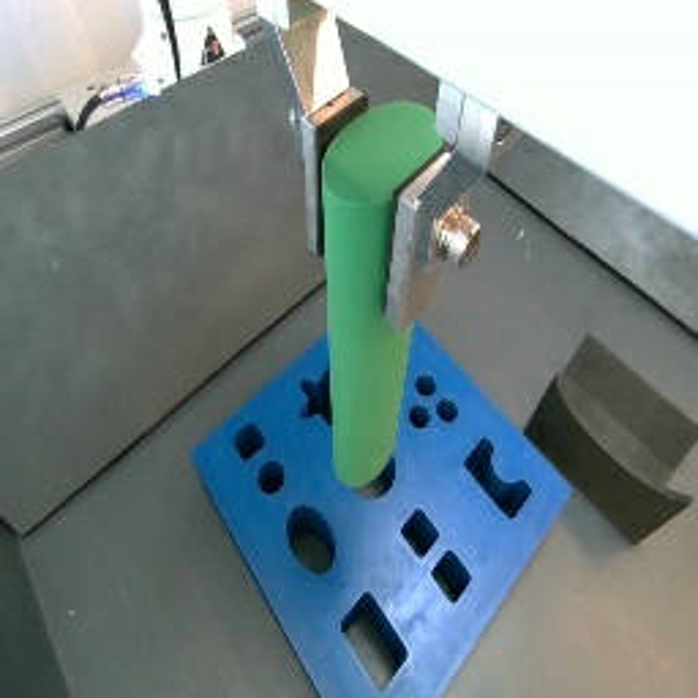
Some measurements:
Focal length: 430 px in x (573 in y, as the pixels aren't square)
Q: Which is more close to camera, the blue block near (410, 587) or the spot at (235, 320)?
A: the blue block near (410, 587)
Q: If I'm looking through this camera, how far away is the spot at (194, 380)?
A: approx. 0.440m
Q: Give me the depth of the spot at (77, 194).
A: approx. 0.369m
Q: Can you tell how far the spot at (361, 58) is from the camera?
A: approx. 0.520m
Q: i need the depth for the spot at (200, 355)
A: approx. 0.441m
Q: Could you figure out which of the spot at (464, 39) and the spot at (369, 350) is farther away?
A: the spot at (369, 350)
